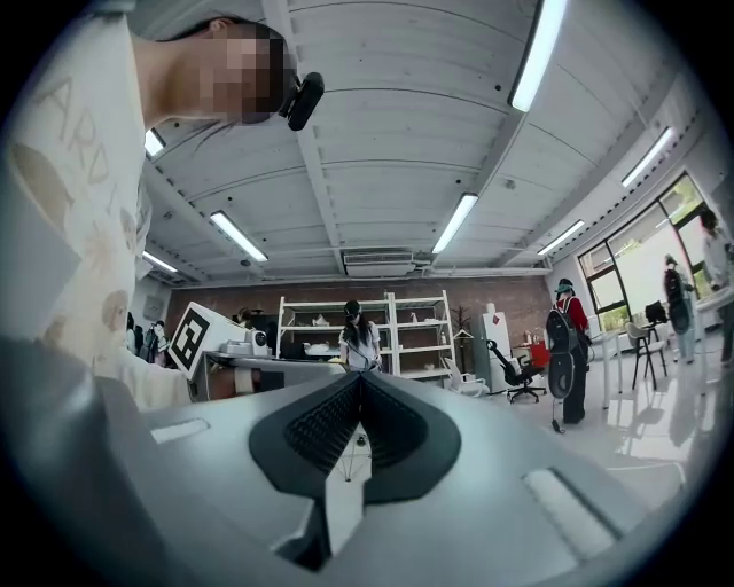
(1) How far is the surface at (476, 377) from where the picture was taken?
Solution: 2905 millimetres
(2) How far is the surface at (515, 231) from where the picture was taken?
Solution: 2596 millimetres
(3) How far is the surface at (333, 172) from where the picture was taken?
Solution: 1709 millimetres
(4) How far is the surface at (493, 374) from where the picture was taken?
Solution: 2489 millimetres
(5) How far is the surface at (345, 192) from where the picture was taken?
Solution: 1985 millimetres
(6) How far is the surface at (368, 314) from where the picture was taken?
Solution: 3526 millimetres
